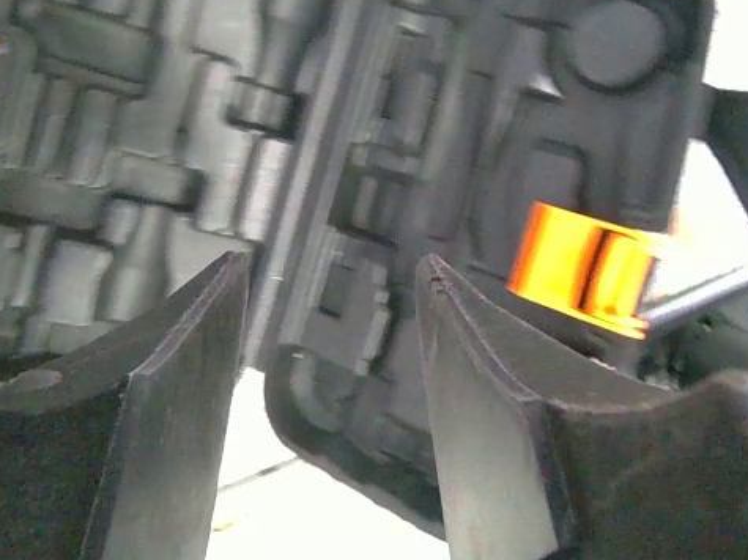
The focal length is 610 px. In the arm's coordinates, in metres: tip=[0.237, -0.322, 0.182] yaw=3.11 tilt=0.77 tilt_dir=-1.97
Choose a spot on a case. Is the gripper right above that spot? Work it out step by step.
Case: at (208, 88)
Spot straight below the gripper: (227, 180)
Offset right in the picture ≈ -0.008 m
Offset up in the picture ≈ 0.043 m
Picture right, in the arm's axes = (cos(yaw), sin(yaw)) = (cos(3.11), sin(3.11)) = (-1.000, 0.032)
Picture up, in the arm's axes = (-sin(yaw), cos(yaw)) = (-0.032, -1.000)
Move = offset right · picture right + offset up · picture up = -0.008 · (-1.000, 0.032) + 0.043 · (-0.032, -1.000) = (0.007, -0.043) m
Goal = tip + move = (0.237, -0.322) + (0.007, -0.043) = (0.244, -0.365) m
Distance to move = √(0.007² + (-0.043)²) = 0.044 m
Lined up (within 0.02 m)? 0.044 ≥ 0.02, so no
